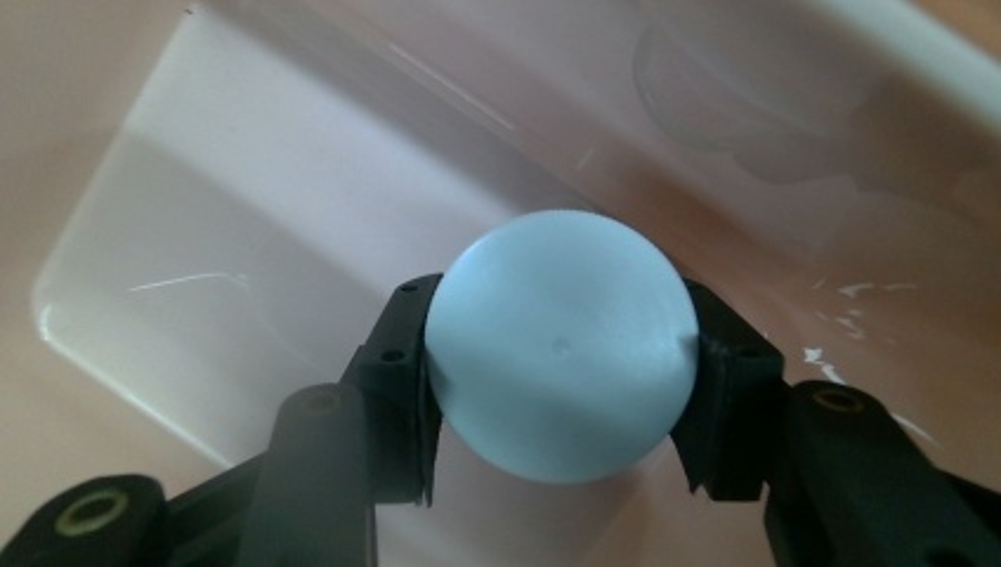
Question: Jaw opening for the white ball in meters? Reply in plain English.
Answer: Something like 0.042 m.

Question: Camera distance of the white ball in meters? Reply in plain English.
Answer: The camera is 0.080 m from the white ball.

